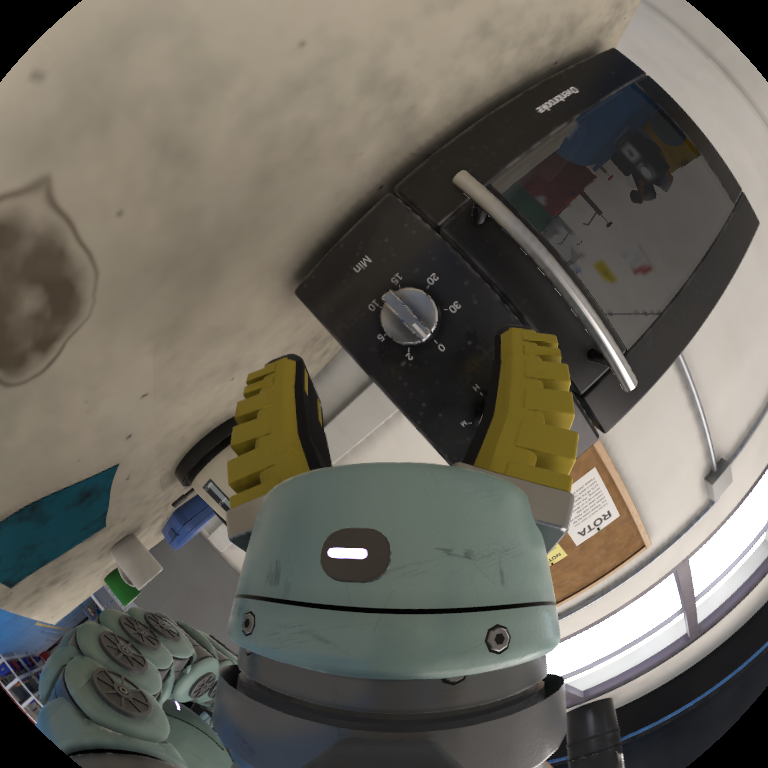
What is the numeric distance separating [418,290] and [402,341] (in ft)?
0.112

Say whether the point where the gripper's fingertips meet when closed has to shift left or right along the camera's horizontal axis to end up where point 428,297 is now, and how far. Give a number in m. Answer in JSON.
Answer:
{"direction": "right", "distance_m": 0.021}

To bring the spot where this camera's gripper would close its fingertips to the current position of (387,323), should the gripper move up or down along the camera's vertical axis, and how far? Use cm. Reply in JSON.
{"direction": "up", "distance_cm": 3.8}

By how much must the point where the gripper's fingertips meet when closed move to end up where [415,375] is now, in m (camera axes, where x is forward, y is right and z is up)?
(0.094, 0.016, 0.005)

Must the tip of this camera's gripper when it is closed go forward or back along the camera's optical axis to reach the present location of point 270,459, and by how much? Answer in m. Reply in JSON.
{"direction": "back", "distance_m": 0.044}

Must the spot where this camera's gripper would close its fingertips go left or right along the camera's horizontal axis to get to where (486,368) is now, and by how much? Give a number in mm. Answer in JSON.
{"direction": "right", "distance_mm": 66}

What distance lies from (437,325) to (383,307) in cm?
3.7

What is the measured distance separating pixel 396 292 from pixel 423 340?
3.7 cm

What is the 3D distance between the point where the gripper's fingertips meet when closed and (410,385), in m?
0.097

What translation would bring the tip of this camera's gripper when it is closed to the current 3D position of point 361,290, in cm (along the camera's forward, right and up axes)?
(9.0, -2.3, 6.7)

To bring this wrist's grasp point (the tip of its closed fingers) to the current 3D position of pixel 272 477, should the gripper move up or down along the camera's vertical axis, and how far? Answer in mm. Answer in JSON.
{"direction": "down", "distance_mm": 25}

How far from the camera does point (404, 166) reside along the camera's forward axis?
0.192 meters

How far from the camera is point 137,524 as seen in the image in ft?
1.253

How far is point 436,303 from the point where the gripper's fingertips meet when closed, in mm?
88

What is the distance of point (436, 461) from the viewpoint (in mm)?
664

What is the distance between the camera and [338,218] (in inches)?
7.94

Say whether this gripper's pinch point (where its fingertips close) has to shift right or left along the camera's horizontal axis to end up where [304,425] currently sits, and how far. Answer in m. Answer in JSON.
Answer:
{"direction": "left", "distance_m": 0.031}

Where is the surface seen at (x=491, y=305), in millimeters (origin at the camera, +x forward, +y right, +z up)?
(190, 74, 54)

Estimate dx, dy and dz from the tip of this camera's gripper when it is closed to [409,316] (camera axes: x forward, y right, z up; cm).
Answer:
(5.4, 0.9, 3.9)

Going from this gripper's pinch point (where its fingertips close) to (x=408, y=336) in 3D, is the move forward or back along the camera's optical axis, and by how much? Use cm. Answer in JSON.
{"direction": "forward", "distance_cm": 6.7}
